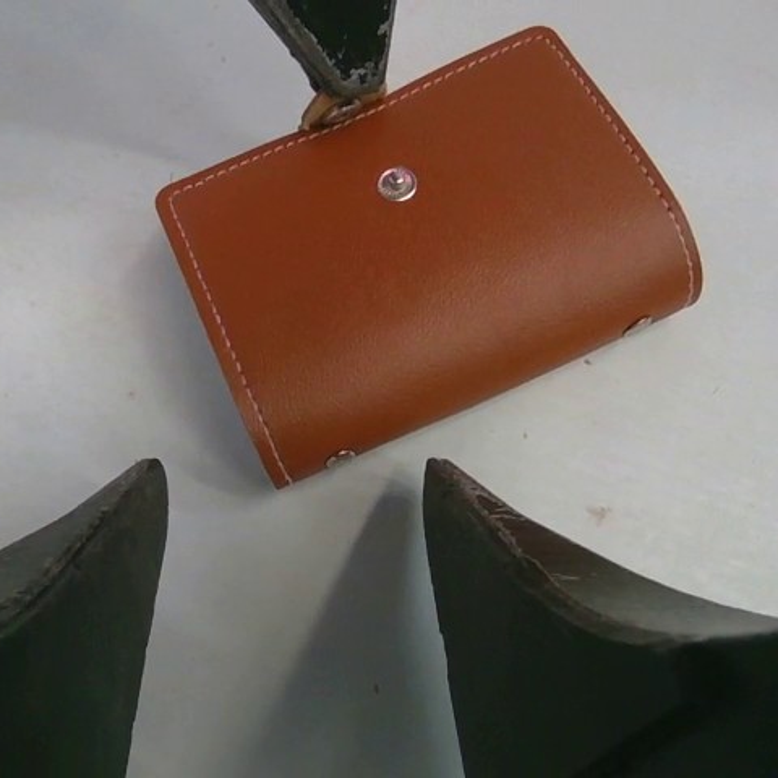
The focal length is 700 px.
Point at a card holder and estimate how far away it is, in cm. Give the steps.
Location: (433, 243)
Edges: (211, 342), (645, 154)
Size in the image = sqrt((645 - 211)**2 + (342 - 154)**2) = 473 px
True size ~ 10.4 cm
Depth = focal length * true size / size in the image = 700 * 10.4 / 473 = 15.4 cm
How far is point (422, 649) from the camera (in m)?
0.145
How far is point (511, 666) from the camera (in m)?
0.087
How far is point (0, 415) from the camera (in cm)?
18.3
